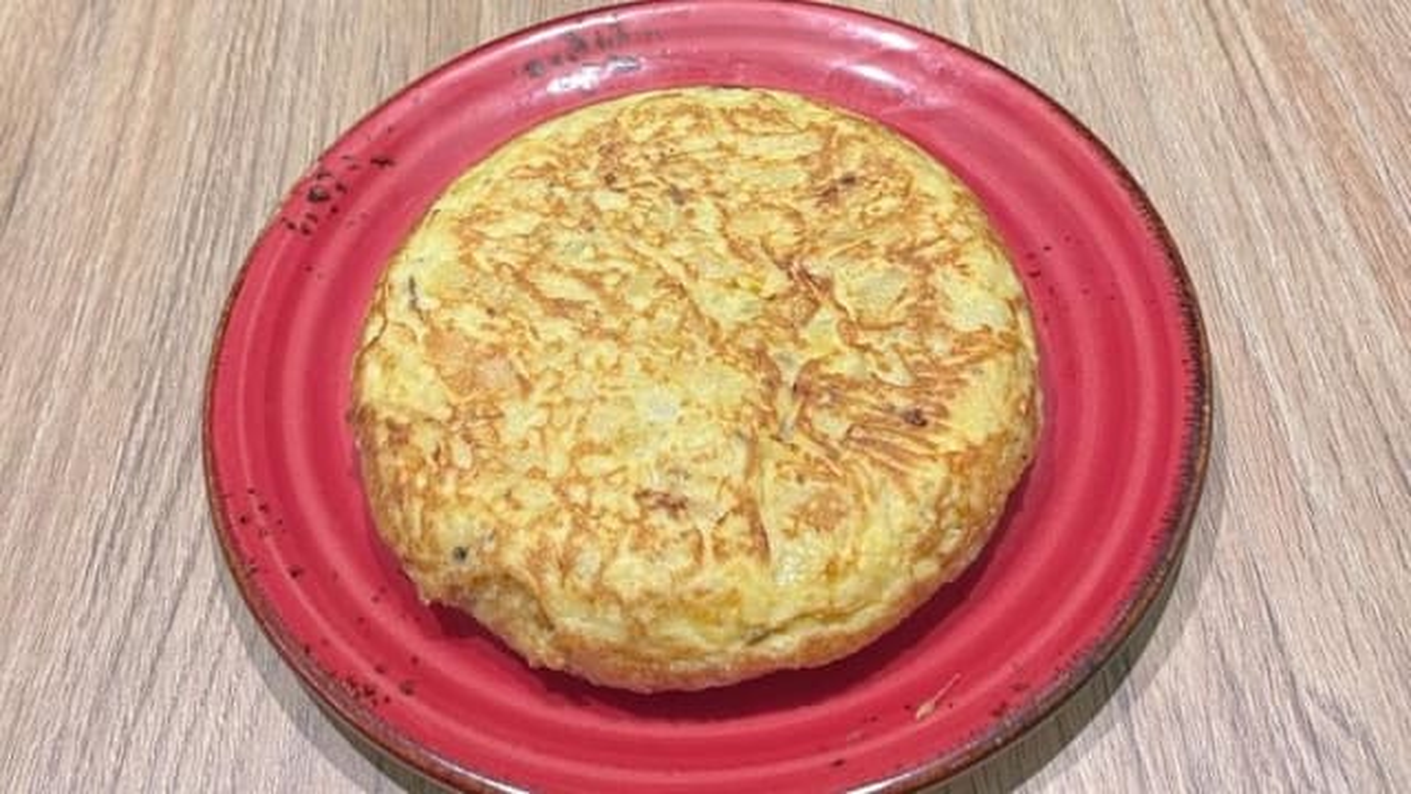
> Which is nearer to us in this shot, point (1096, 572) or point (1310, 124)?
Point (1096, 572)
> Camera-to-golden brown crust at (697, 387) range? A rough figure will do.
~23 inches
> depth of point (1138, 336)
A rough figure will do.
~25 inches
